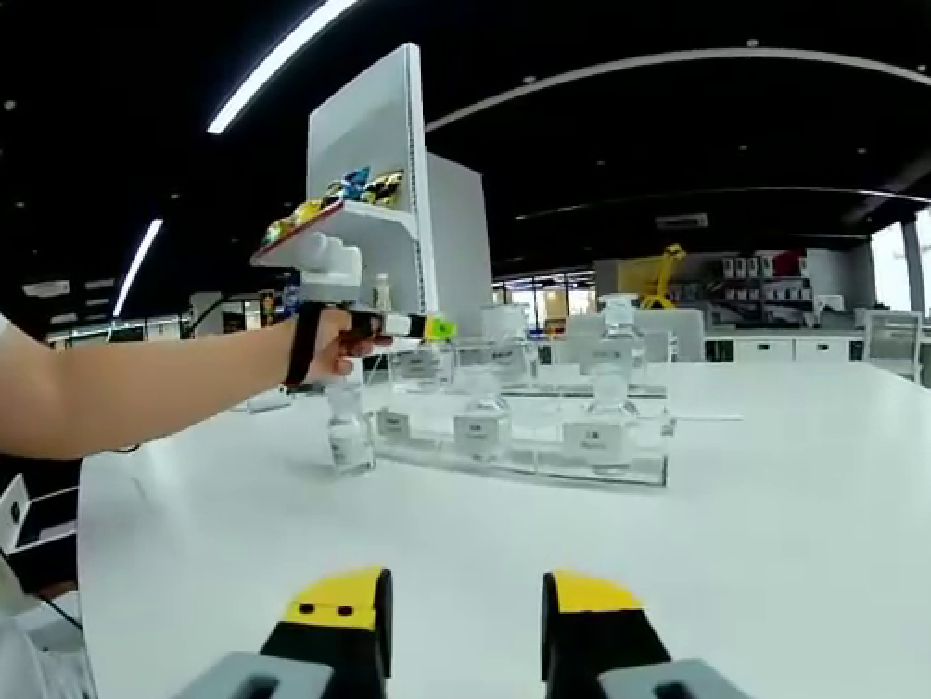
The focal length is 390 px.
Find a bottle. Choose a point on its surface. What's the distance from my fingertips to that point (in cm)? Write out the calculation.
Where the fingertips would meet: pixel (502, 544), depth ~ 12.8 cm
Bottle: pixel (484, 421), depth ~ 36.3 cm
Ahead = object depth - fingertip depth = 36.3 - 12.8 = 23.5 cm
Right of the fingertips ~ 0.3 cm
Down from the fingertips ~ -2.1 cm
Total distance = sqrt(ahead**2 + right**2 + down**2) = sqrt(23.5**2 + 0.3**2 + (-2.1)**2) = 23.6 cm
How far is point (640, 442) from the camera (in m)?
0.29
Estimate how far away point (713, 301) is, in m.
4.47
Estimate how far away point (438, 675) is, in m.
0.13
